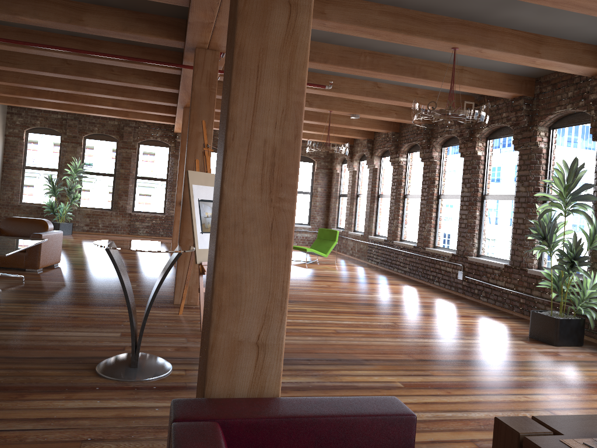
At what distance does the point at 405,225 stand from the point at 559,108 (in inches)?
197

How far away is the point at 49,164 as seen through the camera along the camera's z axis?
1444 cm

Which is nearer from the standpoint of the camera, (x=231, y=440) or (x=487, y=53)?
(x=231, y=440)

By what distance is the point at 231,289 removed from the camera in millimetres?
1908

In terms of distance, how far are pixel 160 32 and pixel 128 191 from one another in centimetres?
948

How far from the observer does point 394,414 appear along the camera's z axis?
1.84m

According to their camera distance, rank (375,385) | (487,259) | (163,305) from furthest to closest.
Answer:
(487,259), (163,305), (375,385)

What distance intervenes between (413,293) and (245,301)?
7.08m

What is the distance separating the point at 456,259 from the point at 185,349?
19.5 ft

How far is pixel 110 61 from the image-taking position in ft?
24.2

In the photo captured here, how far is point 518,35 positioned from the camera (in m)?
5.58

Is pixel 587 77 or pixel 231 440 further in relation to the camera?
pixel 587 77

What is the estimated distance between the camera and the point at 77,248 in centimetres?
1094

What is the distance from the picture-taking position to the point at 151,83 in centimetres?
887

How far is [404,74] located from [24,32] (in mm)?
5183

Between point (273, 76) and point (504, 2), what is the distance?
12.7 feet

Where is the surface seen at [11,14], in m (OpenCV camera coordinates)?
(-3.15, -2.04, 5.68)

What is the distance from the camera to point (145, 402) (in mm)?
3227

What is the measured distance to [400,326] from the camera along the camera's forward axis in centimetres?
598

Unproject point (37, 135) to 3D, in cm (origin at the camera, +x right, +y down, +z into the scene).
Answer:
(-727, -179, 1435)

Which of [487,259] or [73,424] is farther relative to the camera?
[487,259]

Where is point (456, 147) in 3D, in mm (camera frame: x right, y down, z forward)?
(2962, -977, 9665)

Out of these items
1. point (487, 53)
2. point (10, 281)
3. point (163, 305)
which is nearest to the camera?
point (487, 53)
